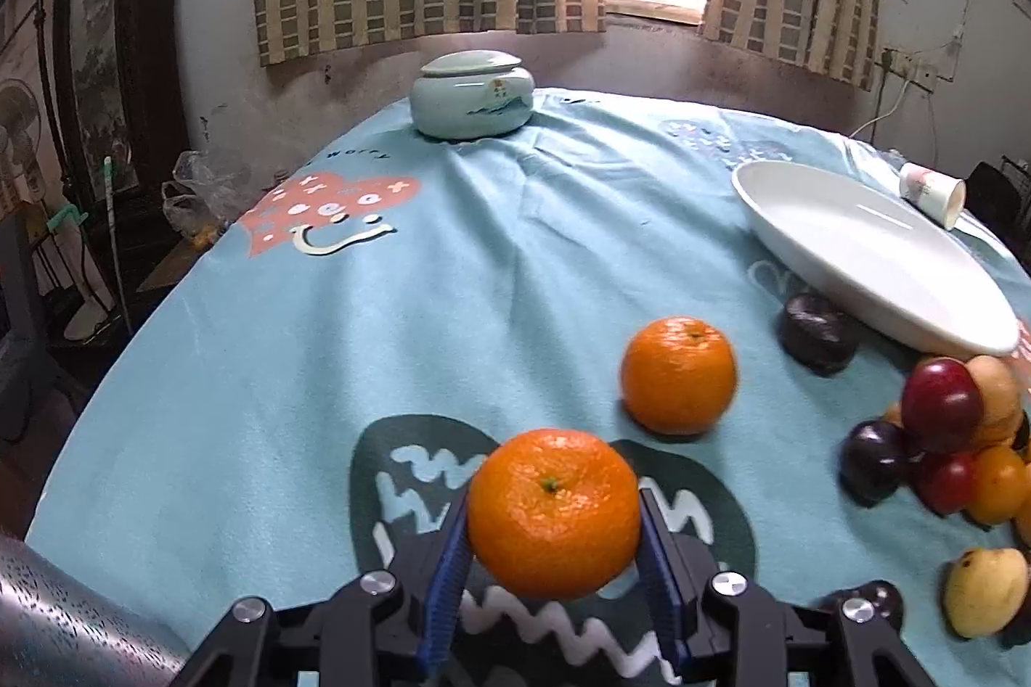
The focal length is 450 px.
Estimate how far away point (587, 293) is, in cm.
22.5
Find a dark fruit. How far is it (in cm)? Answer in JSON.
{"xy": [872, 469], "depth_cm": 13.8}
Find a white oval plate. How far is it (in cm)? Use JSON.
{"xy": [876, 257], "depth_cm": 27.6}
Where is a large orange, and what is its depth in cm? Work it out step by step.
Location: (553, 506)
Opposite edges: (467, 510), (639, 516)
Span in the image = sqrt((639 - 467)^2 + (516 - 510)^2) = 172 px
Physical span ≈ 4.0 cm
Distance from the camera = focal length * physical span / span in the image = 450 * 4.0 / 172 = 10.5 cm
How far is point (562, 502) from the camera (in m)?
0.098
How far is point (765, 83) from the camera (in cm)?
84.2
